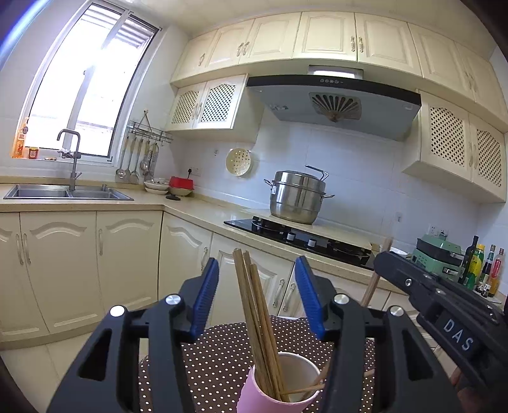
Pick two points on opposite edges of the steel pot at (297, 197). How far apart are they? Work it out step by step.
Actual size ≈ 28.7 cm
Edges: (269, 203), (324, 191)
Apparent size = √((324 - 269)² + (203 - 191)²) = 56 px
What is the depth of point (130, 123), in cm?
116.1
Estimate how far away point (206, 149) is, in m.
1.639
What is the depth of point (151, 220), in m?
1.006
